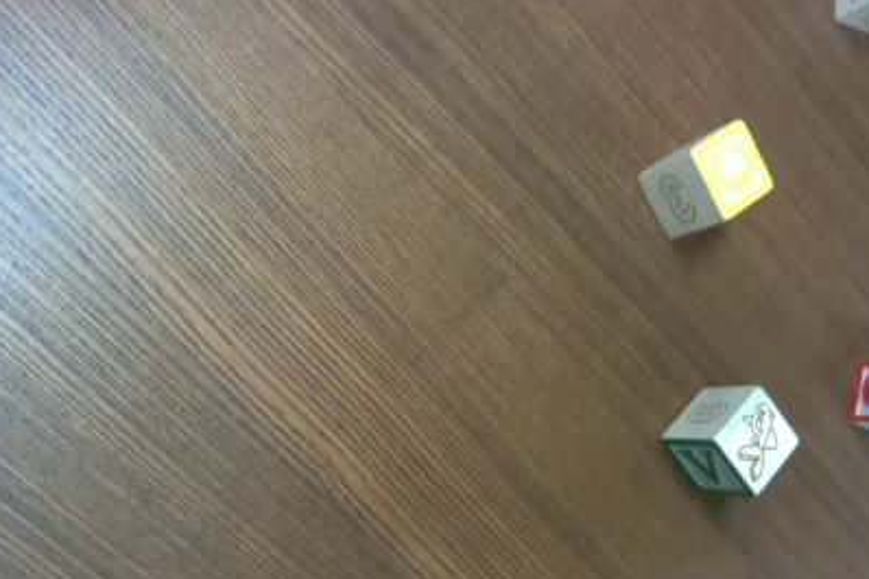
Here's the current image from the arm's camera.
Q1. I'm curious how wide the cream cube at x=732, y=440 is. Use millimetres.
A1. 43 millimetres

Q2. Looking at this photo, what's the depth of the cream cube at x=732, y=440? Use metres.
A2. 0.258 metres

